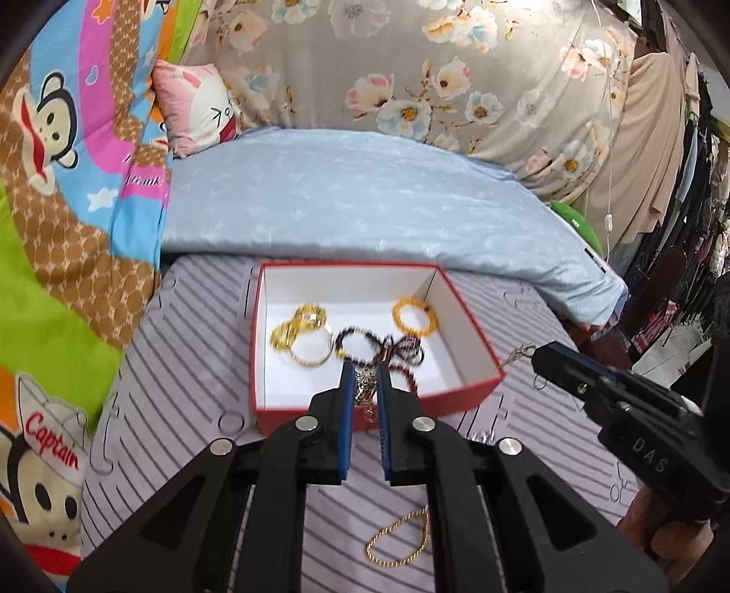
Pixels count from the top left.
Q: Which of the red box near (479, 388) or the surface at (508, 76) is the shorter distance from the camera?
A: the red box near (479, 388)
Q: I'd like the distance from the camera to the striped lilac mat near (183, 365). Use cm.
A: 25.1 cm
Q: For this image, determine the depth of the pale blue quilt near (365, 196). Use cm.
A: 57.4 cm
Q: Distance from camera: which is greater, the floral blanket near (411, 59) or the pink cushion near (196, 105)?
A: the floral blanket
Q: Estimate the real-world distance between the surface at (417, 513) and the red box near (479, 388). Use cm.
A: 13.1 cm
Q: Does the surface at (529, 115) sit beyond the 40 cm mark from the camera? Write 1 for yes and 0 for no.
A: 1
